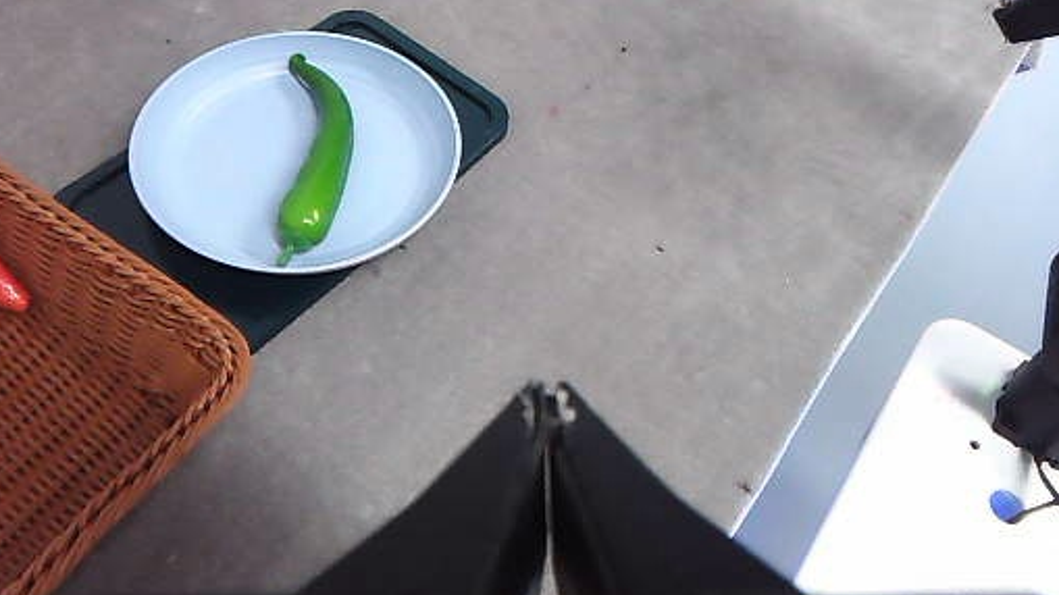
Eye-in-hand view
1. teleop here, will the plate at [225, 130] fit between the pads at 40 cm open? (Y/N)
Y
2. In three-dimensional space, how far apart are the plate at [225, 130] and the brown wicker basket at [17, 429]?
22.7 cm
